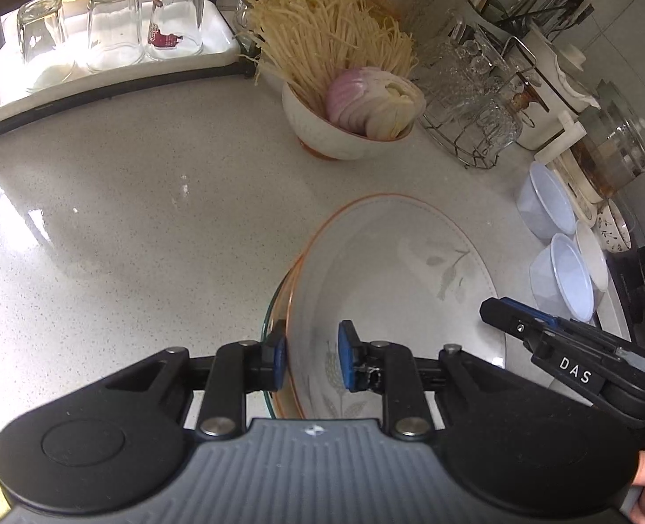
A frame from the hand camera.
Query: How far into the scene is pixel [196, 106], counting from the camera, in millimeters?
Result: Roughly 261 millimeters.
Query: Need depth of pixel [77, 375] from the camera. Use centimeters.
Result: 15.3 centimeters, roughly.
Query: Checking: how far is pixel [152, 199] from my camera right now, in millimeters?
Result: Estimated at 213 millimeters.
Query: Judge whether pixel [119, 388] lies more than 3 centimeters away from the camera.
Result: yep
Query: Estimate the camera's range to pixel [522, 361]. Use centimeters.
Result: That's 29.6 centimeters.
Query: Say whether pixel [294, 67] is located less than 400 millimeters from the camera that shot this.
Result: yep
